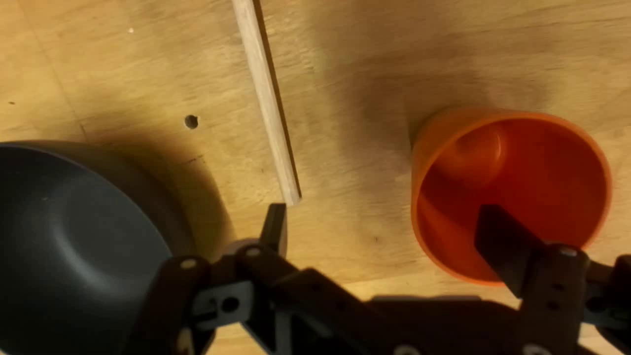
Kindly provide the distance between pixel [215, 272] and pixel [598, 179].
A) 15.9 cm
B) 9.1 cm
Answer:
A
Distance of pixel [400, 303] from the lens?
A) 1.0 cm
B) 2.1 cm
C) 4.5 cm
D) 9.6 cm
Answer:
D
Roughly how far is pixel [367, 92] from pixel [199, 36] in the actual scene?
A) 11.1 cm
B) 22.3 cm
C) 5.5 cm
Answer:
A
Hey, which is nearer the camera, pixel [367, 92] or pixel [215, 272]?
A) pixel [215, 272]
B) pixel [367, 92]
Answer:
A
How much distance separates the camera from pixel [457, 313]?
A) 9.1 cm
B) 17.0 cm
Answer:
A
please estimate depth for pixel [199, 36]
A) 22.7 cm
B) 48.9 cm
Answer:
A
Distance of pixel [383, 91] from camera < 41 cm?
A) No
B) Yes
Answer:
B
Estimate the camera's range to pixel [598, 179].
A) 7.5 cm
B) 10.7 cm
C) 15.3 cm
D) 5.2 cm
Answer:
C
